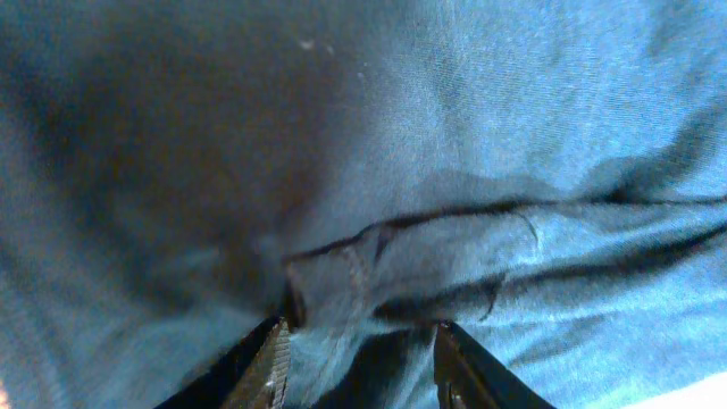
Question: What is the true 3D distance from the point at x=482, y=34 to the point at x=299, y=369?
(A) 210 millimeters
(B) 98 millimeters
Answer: B

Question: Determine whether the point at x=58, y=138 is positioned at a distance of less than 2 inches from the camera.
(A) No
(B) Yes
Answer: A

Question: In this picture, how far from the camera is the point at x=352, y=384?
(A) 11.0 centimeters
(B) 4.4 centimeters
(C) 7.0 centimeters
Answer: A

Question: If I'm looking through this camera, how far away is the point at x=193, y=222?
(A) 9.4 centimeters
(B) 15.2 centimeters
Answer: A

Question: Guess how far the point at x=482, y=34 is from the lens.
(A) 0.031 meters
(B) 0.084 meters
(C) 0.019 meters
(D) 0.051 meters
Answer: B

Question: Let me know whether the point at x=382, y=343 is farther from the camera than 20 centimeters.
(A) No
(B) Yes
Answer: A

